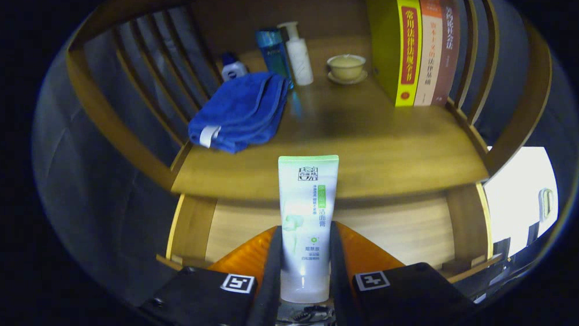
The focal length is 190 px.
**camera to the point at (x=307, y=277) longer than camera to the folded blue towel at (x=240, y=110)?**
nope

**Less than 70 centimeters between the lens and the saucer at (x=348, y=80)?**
yep

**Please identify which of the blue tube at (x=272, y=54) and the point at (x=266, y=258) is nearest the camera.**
the point at (x=266, y=258)

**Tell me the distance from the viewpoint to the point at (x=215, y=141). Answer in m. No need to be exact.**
about 0.33 meters

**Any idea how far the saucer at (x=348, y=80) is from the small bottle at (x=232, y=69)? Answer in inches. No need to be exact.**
about 11 inches

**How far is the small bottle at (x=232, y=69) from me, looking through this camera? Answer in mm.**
about 400 millimeters

